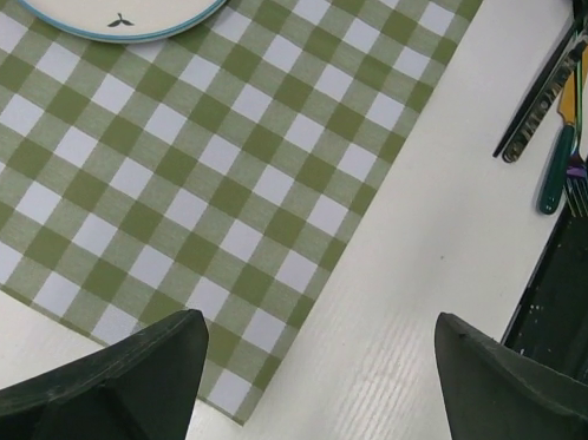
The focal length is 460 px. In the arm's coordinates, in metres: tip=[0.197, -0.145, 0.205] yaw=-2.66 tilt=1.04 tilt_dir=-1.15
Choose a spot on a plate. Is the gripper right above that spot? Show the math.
Plate: pixel (108, 11)
Where the gripper would land: (302, 329)
Error right in the picture: about -0.156 m
Error up in the picture: about 0.243 m
Picture right, in the arm's axes = (cos(yaw), sin(yaw)) = (cos(-2.66), sin(-2.66)) = (-0.886, -0.463)
Picture up, in the arm's axes = (-sin(yaw), cos(yaw)) = (0.463, -0.886)
Move = error right * picture right + error up * picture up = -0.156 * (-0.886, -0.463) + 0.243 * (0.463, -0.886) = (0.251, -0.143) m
Goal = tip + move = (0.197, -0.145) + (0.251, -0.143) = (0.448, -0.288) m
Distance to move = sqrt(0.251^2 + (-0.143)^2) = 0.289 m
Lined up (within 0.02 m)? 0.289 >= 0.02, so no
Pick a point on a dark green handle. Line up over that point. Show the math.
Dark green handle: pixel (561, 152)
Where the gripper would land: (302, 329)
Error right in the picture: about 0.207 m
Error up in the picture: about 0.144 m
Picture right, in the arm's axes = (cos(yaw), sin(yaw)) = (cos(-2.66), sin(-2.66)) = (-0.886, -0.463)
Picture up, in the arm's axes = (-sin(yaw), cos(yaw)) = (0.463, -0.886)
Move = error right * picture right + error up * picture up = 0.207 * (-0.886, -0.463) + 0.144 * (0.463, -0.886) = (-0.117, -0.223) m
Goal = tip + move = (0.197, -0.145) + (-0.117, -0.223) = (0.080, -0.368) m
Distance to move = sqrt((-0.117)^2 + (-0.223)^2) = 0.252 m
Already lined up (within 0.02 m)? 0.252 >= 0.02, so no
